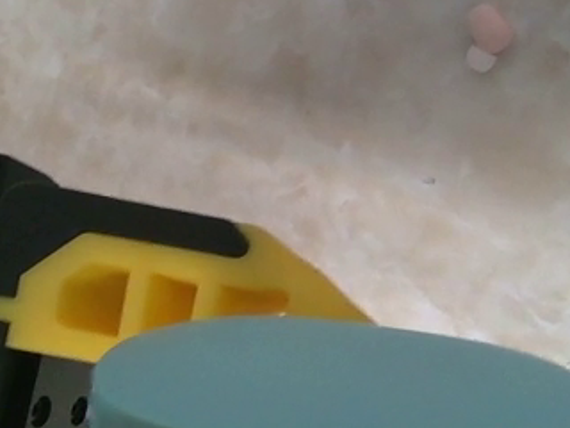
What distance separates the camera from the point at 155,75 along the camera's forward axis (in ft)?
1.315

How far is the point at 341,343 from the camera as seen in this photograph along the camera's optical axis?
8.9 cm

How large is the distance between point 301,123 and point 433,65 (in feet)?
0.232

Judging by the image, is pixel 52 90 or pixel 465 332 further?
pixel 52 90

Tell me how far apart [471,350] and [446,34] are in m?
0.248

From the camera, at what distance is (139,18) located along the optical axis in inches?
16.17

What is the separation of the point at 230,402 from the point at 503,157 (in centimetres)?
24.7

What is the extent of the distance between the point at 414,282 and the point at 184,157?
0.485 ft

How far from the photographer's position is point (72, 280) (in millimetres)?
112

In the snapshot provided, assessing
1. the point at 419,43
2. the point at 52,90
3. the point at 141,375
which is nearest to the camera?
the point at 141,375

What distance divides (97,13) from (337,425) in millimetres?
409

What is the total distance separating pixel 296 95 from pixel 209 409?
0.954 feet

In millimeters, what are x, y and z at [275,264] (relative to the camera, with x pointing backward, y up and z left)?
(-110, -8, 2)

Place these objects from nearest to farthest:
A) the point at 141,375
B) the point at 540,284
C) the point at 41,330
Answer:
1. the point at 141,375
2. the point at 41,330
3. the point at 540,284

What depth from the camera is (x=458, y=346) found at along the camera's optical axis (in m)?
0.089

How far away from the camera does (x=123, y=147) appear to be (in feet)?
1.345

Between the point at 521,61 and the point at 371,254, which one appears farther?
the point at 371,254

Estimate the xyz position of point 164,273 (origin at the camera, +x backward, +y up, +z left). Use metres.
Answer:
(-0.109, -0.009, 0.019)

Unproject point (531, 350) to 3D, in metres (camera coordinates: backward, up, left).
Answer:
(-0.285, -0.055, -0.099)

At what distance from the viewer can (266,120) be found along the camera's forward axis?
1.177 feet

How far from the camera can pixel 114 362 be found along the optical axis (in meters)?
0.080

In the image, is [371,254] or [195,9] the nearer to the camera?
[371,254]

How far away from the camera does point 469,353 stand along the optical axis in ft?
0.287
